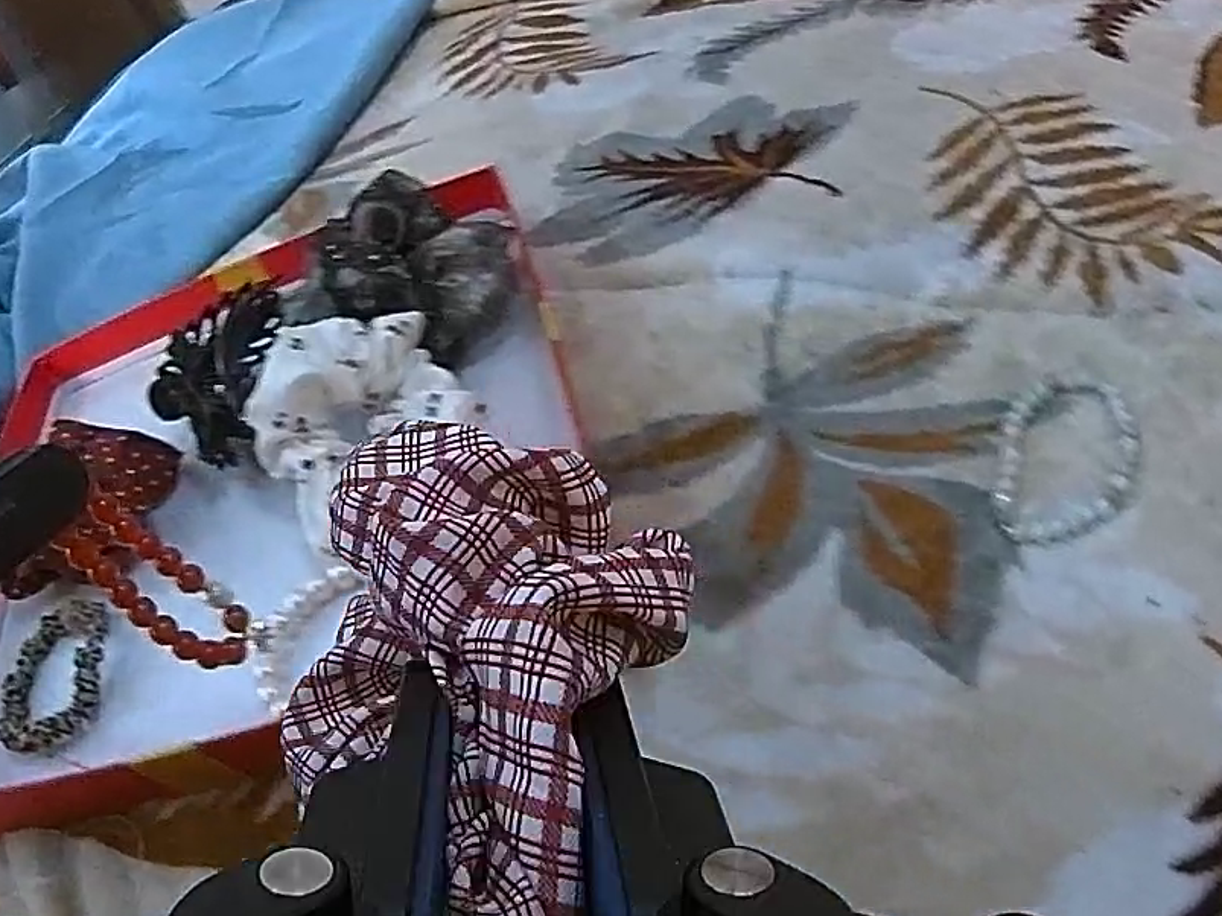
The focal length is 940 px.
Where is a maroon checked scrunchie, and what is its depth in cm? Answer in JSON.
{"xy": [496, 575], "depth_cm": 11.9}
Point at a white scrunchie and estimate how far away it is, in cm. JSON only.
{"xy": [327, 368], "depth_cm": 30.5}
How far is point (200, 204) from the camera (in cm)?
56.2
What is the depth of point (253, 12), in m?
0.75
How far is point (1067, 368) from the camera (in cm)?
26.7
